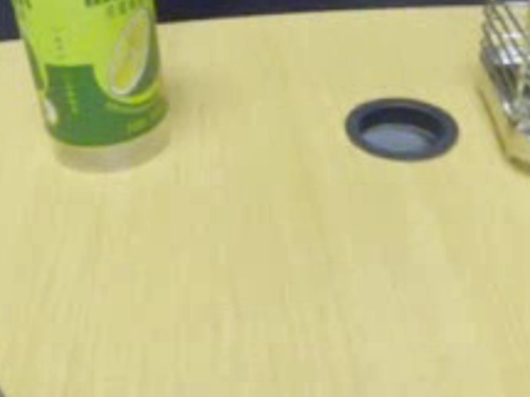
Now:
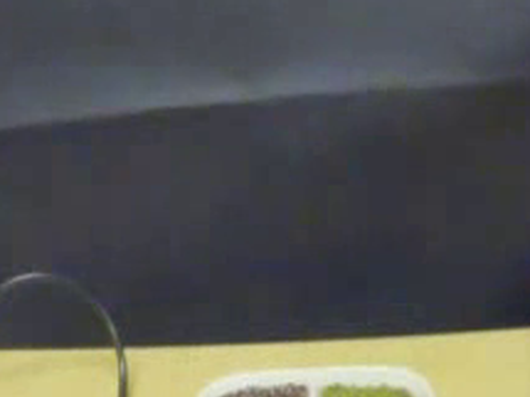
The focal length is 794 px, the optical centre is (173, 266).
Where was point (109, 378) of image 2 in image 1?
out of view
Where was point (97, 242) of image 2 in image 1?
out of view
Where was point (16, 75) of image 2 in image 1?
out of view
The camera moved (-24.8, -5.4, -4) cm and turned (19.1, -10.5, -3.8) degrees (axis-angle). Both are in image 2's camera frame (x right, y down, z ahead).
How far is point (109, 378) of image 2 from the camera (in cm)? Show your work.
Match in image 1: out of view, so can't triangulate
Depth by eye ≈ 60.6 cm
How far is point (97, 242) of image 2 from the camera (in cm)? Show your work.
Match in image 1: out of view, so can't triangulate
Depth by eye ≈ 76.1 cm
